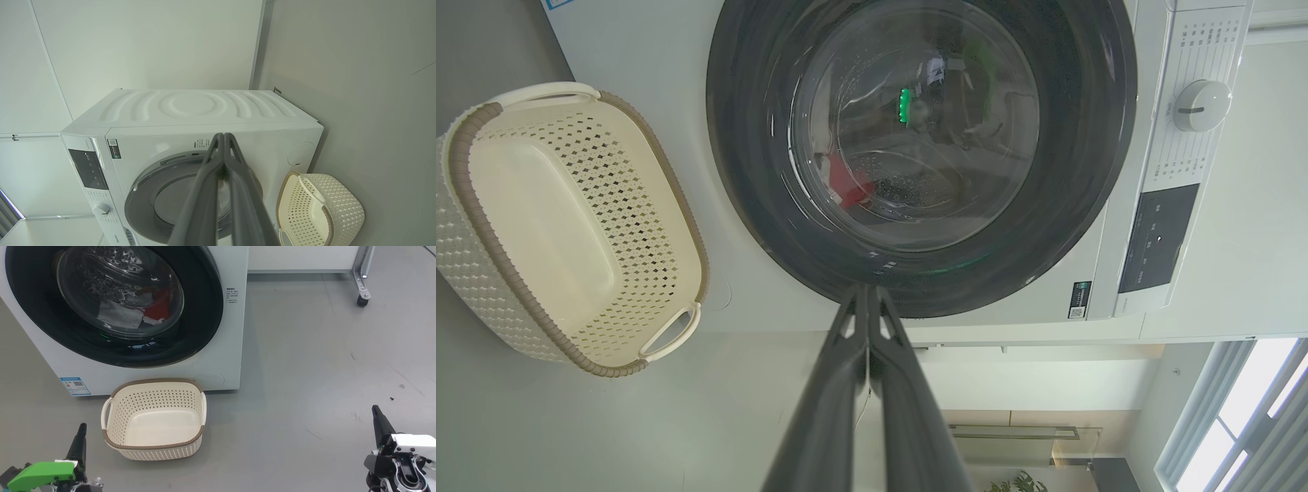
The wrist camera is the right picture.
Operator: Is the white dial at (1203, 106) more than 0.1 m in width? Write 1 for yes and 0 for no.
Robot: 0
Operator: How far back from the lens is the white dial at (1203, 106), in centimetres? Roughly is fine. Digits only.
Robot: 35
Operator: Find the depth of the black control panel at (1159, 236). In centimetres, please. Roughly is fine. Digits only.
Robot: 44
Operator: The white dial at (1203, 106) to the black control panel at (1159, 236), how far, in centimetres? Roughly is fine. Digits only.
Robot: 16
